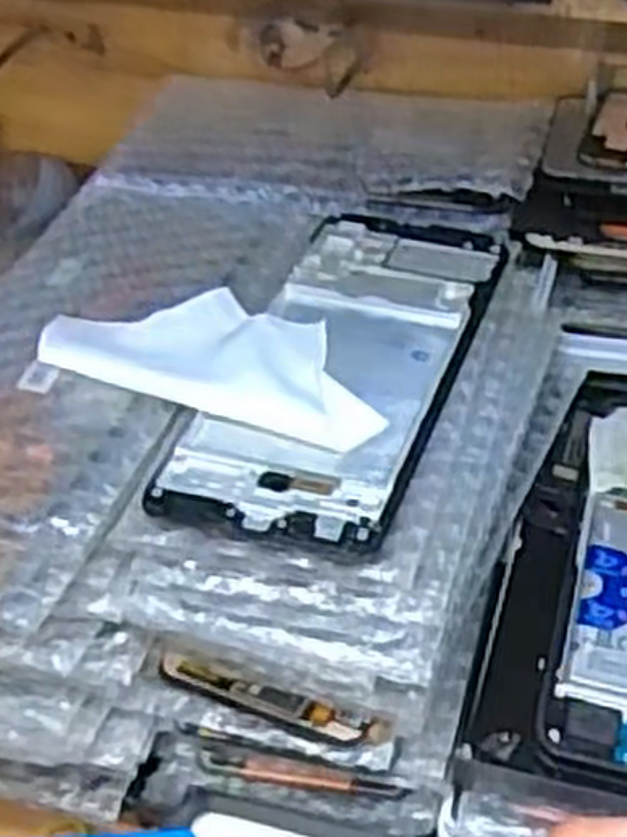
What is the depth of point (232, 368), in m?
0.379
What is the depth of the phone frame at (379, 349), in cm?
38.5
